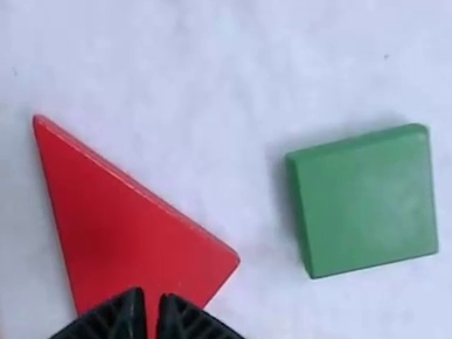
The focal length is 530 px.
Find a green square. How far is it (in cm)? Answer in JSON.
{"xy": [361, 191], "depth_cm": 13.9}
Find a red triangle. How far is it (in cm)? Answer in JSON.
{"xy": [125, 240], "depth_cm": 14.6}
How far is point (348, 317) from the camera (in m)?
0.160
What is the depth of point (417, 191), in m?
0.139
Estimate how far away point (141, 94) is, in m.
0.144
